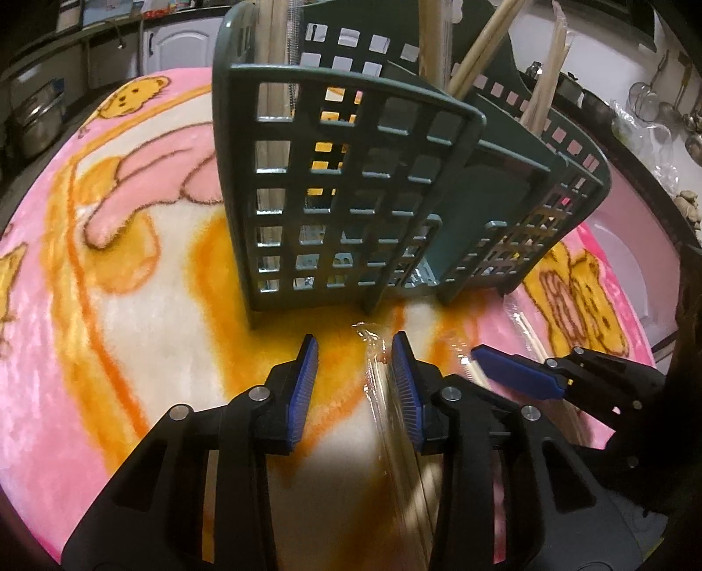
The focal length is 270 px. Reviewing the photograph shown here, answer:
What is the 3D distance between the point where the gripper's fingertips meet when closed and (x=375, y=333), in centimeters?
1.5

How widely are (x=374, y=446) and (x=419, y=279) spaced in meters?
0.085

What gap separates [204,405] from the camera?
0.092 meters

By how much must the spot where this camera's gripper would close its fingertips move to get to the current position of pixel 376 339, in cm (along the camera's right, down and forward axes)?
(1.3, -0.6, 0.0)

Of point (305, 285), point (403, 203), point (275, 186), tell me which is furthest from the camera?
point (305, 285)

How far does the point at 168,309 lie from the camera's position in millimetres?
111

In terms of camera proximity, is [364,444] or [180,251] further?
[180,251]

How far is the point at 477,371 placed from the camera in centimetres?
13.3

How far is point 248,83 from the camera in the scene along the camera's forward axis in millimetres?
39

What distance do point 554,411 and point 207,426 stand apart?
193 millimetres

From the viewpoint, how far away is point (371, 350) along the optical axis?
12.6 centimetres

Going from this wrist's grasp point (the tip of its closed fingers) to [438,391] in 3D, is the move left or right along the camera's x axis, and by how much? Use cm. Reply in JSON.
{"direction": "right", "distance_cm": 2.8}

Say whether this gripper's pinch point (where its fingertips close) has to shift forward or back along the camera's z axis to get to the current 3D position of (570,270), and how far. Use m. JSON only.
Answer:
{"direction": "forward", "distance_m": 0.097}

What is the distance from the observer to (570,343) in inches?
6.55

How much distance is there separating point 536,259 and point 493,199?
73 mm

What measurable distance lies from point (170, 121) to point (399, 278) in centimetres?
29.4

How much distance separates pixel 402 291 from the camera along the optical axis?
0.452 feet

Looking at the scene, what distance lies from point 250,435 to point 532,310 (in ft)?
0.662

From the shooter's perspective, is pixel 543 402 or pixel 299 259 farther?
pixel 543 402

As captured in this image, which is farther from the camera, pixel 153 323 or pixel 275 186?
pixel 153 323

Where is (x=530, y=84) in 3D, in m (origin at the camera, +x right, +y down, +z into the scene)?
(0.113, -0.123, 0.108)

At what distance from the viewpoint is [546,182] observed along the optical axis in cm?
8.1

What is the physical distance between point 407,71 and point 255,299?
0.368ft

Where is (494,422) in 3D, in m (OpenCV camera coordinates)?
(0.043, 0.043, 0.064)

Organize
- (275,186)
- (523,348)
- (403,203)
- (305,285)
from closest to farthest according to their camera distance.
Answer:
(275,186), (403,203), (305,285), (523,348)

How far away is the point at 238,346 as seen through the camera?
0.365 ft

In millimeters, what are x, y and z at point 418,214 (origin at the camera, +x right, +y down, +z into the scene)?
(23, -22, 87)
